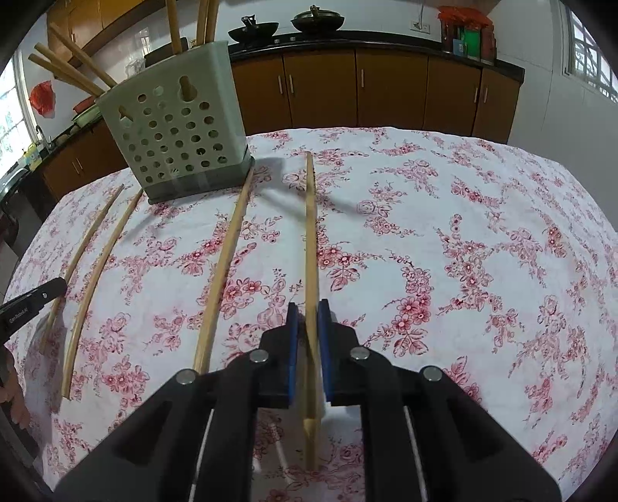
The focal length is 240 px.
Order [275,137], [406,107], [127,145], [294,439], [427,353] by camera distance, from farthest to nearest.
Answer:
[406,107] → [275,137] → [127,145] → [427,353] → [294,439]

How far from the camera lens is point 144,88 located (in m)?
0.127

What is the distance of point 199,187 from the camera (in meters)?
0.223

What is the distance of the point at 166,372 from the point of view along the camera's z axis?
0.364ft

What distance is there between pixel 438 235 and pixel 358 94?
1.270 metres

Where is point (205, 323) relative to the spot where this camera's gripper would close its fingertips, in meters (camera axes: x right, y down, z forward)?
(-0.063, 0.007, 0.001)

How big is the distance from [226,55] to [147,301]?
220 millimetres

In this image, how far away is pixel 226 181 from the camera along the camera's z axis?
223 mm

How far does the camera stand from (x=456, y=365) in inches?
3.93

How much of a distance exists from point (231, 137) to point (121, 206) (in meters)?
0.194

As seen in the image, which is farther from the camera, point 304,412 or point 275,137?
point 275,137

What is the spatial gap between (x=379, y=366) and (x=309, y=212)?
0.135 metres

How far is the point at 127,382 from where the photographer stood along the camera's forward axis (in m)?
0.104

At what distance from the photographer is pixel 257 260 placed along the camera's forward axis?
0.161m

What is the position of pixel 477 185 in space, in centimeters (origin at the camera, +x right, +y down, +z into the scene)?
(18.6, -7.3, 20.4)

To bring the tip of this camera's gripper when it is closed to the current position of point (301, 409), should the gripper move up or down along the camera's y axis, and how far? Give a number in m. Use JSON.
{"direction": "down", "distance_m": 0.041}

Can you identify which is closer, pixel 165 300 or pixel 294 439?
pixel 294 439

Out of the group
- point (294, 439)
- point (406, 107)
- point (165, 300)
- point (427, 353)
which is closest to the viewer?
point (294, 439)

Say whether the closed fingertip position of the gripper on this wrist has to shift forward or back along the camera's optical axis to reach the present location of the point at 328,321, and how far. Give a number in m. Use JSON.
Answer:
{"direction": "back", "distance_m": 0.027}

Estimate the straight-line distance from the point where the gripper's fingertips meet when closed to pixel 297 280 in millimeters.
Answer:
27

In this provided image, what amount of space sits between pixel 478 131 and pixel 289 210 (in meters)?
1.677

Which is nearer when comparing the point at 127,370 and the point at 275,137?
the point at 127,370

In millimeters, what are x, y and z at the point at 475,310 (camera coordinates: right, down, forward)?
(105, 37, 118)

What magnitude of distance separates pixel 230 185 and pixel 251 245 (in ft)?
0.300

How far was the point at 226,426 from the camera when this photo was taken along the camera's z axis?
4.8 cm

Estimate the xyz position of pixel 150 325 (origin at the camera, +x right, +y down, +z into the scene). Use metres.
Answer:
(-0.109, 0.051, 0.132)

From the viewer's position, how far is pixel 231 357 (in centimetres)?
11.8
